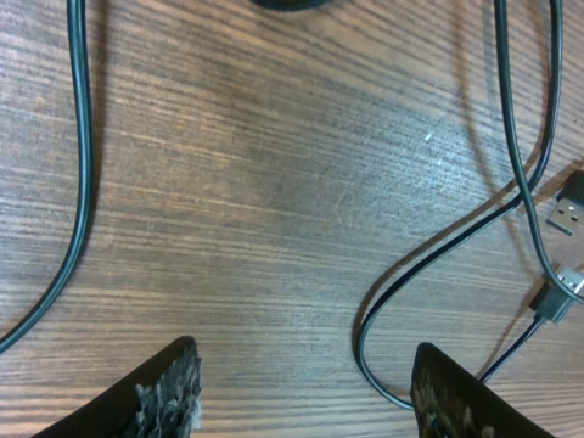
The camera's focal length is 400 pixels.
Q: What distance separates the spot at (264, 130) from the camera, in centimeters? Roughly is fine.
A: 12 centimeters
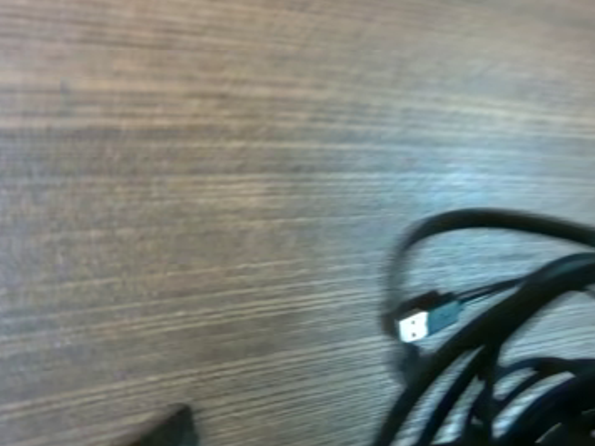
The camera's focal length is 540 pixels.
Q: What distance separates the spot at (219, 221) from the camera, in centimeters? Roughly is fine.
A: 19 centimeters
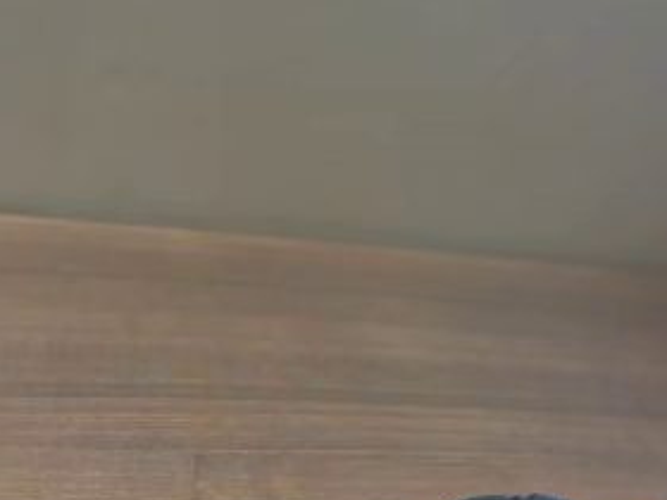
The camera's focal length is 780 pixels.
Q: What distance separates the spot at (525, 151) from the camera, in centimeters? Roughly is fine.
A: 70 centimeters
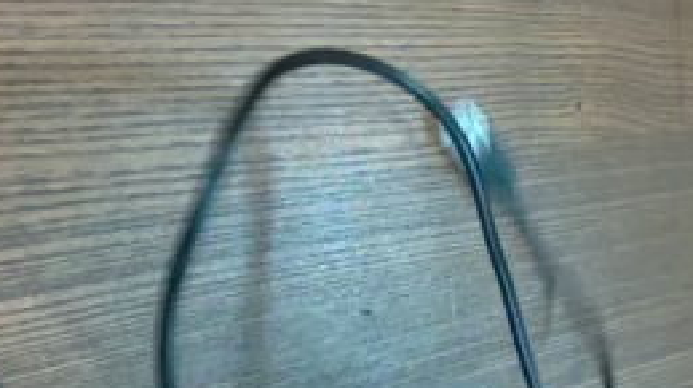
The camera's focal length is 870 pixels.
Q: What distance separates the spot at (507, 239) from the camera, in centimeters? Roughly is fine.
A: 29 centimeters
